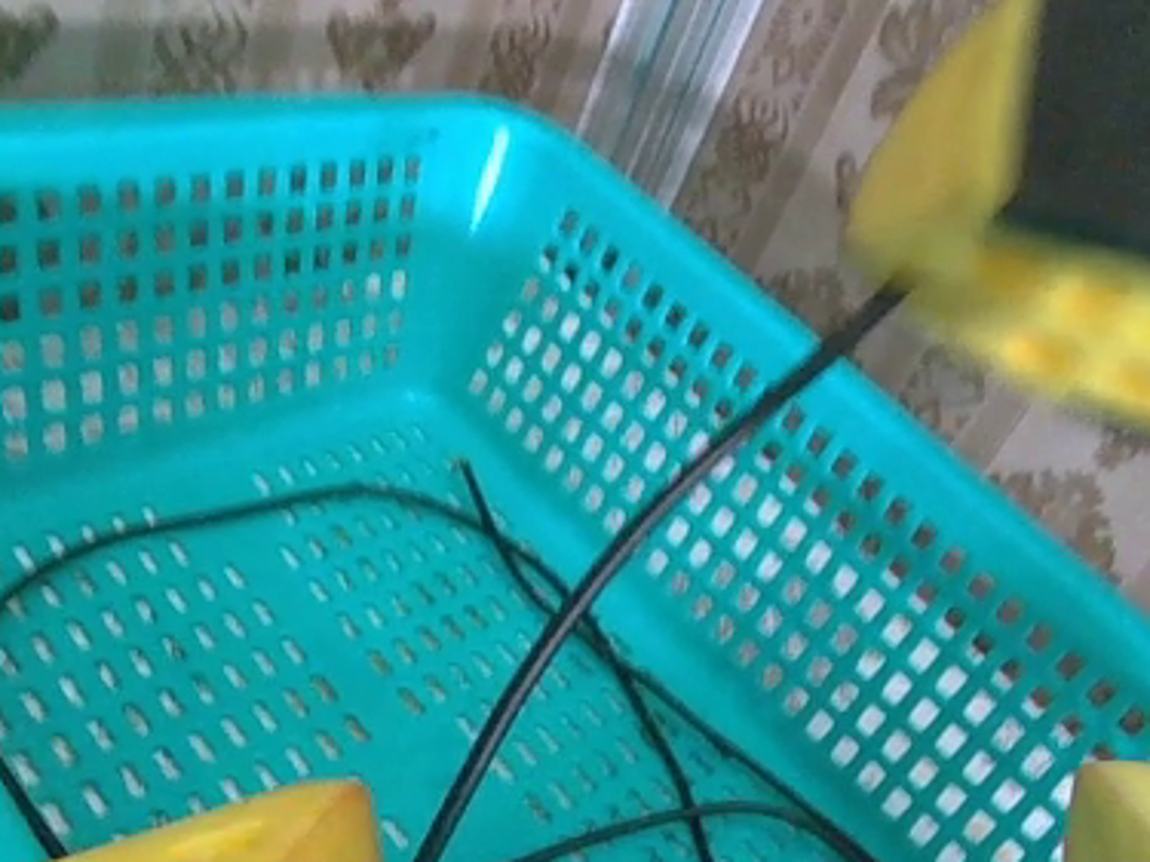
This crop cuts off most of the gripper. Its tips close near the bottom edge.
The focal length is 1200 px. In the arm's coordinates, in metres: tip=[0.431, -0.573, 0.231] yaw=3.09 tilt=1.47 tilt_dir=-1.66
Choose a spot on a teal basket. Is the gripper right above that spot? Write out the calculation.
Teal basket: at (10, 338)
Spot straight below the gripper: below the image
Offset right in the image: about -0.143 m
Offset up in the image: about 0.211 m
Image right, in the arm's axes = (cos(yaw), sin(yaw)) = (cos(3.09), sin(3.09)) = (-0.999, 0.052)
Image up, in the arm's axes = (-sin(yaw), cos(yaw)) = (-0.052, -0.999)
Move = offset right * image right + offset up * image up = -0.143 * (-0.999, 0.052) + 0.211 * (-0.052, -0.999) = (0.132, -0.218) m
New position = tip + move = (0.431, -0.573) + (0.132, -0.218) = (0.563, -0.791) m
Length of the move = sqrt(0.132^2 + (-0.218)^2) = 0.255 m
Lined up (within 0.02 m)? 0.255 >= 0.02, so no
